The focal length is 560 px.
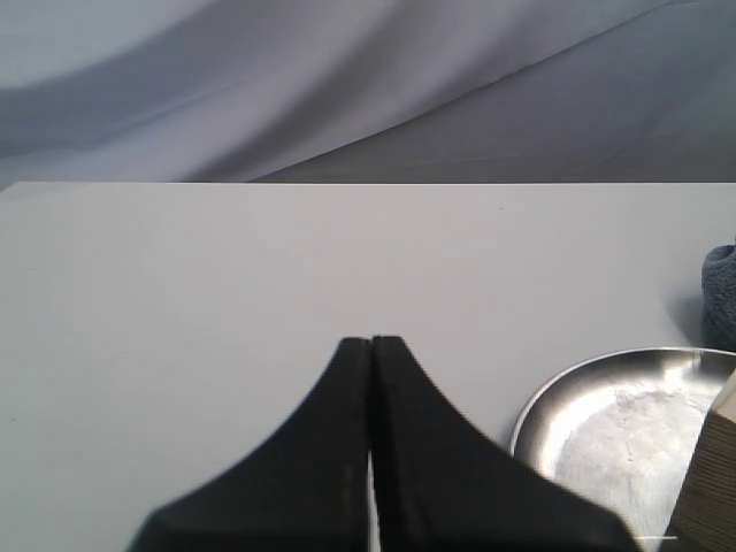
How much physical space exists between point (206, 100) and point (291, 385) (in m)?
0.84

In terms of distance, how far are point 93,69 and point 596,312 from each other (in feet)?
3.24

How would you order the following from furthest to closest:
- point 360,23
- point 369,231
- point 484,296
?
point 360,23 > point 369,231 > point 484,296

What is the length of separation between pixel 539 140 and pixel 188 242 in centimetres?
82.9

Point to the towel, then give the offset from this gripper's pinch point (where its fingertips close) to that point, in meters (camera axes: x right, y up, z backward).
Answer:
(723, 293), offset (0.250, 0.001, -0.282)

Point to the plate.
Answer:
(541, 403)

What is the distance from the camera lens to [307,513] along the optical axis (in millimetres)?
56

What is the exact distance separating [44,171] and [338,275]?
2.967 feet

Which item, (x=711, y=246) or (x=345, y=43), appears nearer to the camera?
(x=711, y=246)

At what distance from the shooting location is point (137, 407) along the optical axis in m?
0.38

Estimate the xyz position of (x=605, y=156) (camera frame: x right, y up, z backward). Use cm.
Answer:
(50.4, 19.6, -119.7)

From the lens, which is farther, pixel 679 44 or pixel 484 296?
pixel 679 44

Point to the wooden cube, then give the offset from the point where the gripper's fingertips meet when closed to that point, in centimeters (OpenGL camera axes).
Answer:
[713, 472], offset (15.1, -6.5, -13.1)

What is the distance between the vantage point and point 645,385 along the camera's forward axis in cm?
37.4

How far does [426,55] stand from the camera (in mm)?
1056

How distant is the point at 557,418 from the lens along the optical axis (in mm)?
352

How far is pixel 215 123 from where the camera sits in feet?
3.69

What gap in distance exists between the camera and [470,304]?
0.47m

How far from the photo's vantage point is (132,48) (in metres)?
1.04

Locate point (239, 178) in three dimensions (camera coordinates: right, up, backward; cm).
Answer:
(-26.5, 15.1, -119.6)
